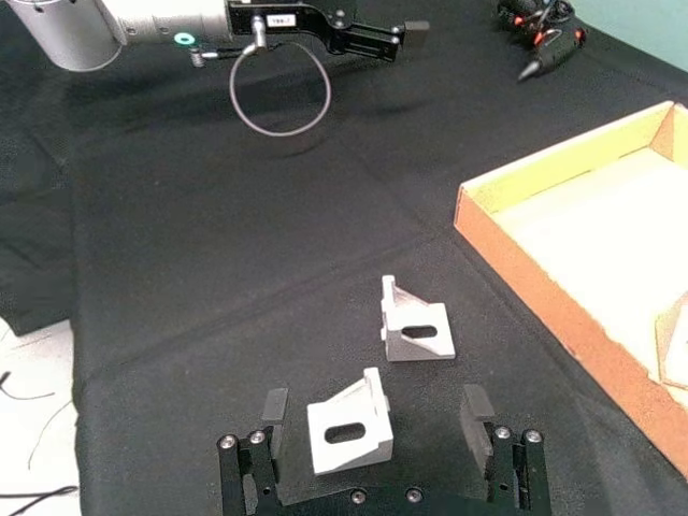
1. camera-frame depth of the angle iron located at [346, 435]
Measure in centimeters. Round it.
about 22 cm
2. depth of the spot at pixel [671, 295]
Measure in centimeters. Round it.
about 27 cm
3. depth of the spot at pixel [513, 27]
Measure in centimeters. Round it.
about 51 cm
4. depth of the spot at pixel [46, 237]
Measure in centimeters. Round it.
about 105 cm
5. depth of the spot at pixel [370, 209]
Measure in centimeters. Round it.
about 33 cm
